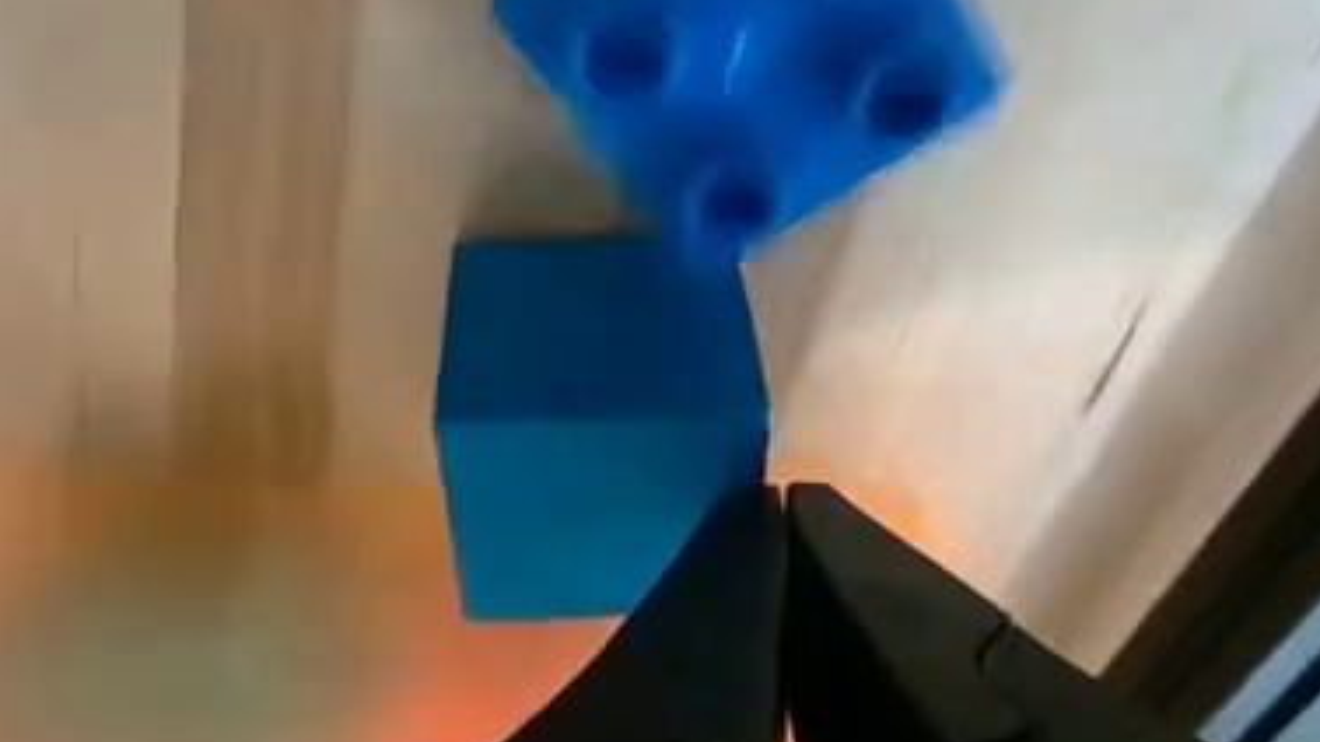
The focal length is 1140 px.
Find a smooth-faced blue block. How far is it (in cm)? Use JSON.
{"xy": [603, 407], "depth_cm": 10.0}
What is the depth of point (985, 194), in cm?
12.6
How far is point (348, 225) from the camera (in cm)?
12.0
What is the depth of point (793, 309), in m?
0.132
